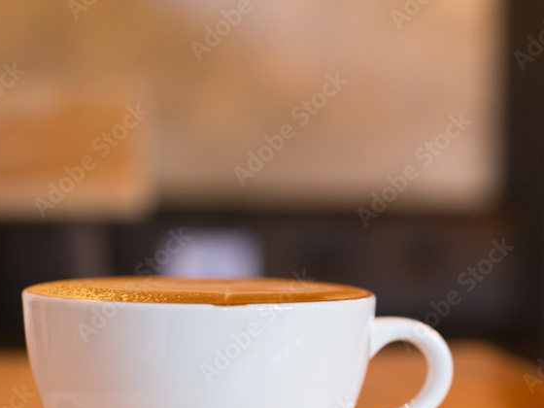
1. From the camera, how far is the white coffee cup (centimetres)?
36.9
